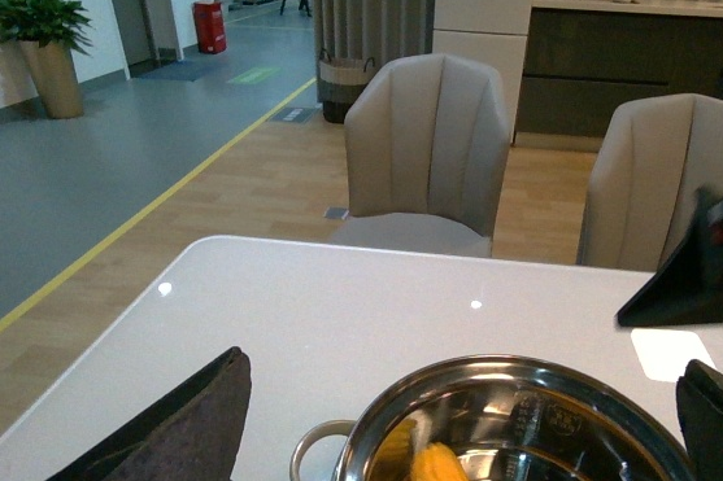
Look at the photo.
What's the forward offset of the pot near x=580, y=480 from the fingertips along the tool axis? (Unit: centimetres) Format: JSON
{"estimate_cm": 18.8}

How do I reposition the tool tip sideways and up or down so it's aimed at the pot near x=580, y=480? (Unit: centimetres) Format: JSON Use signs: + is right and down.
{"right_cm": 12.3, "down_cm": 28.2}

